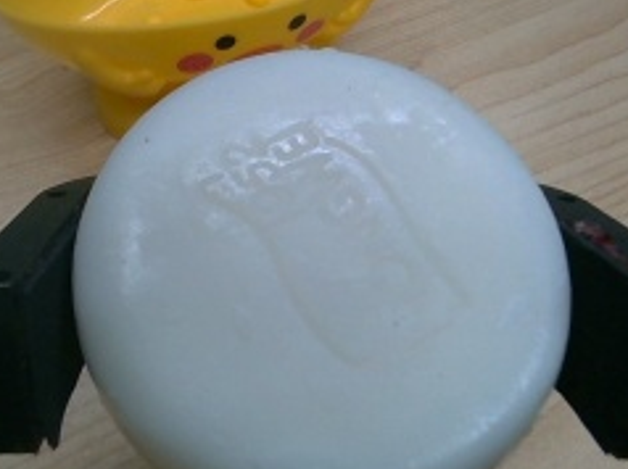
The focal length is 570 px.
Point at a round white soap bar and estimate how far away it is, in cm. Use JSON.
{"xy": [320, 272], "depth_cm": 6.7}
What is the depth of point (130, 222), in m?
0.07
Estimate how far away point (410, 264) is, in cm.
6.7
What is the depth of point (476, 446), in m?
0.06
